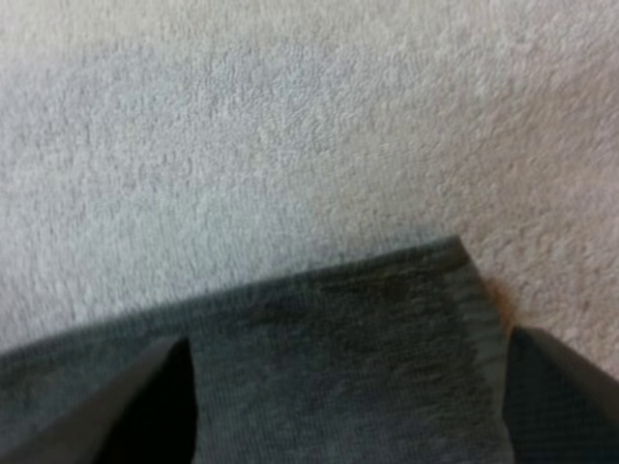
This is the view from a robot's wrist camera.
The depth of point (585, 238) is 0.20 m.
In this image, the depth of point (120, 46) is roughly 0.26 m.
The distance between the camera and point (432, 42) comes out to 0.23 m.
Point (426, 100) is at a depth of 0.22 m.
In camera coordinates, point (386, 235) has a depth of 0.21 m.
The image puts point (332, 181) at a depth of 0.22 m.
